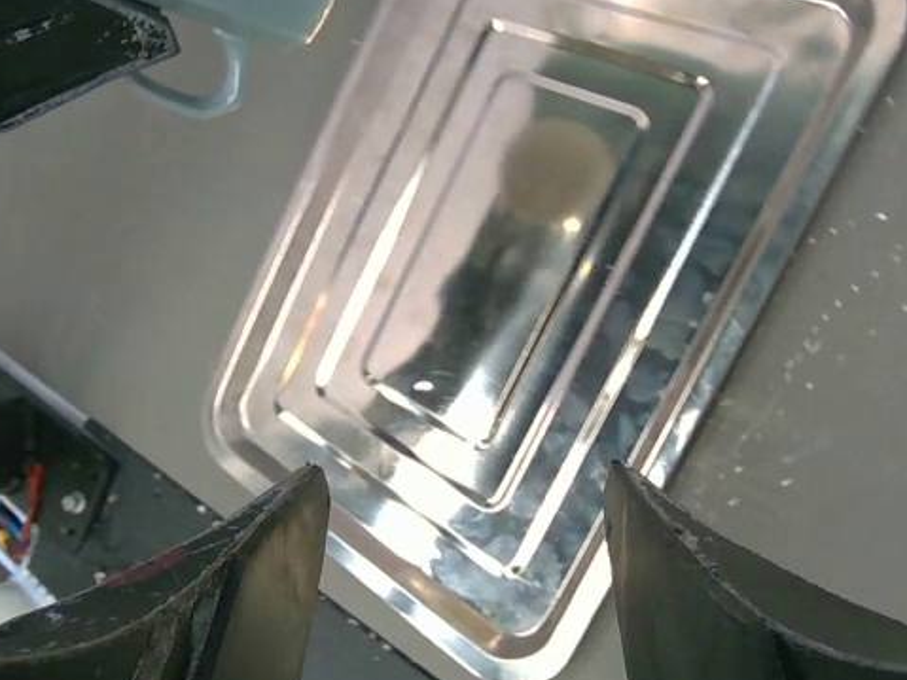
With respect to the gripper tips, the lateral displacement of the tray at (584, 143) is 5 centimetres to the right.
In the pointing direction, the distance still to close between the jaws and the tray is 24 centimetres.
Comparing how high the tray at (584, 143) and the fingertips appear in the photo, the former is higher.
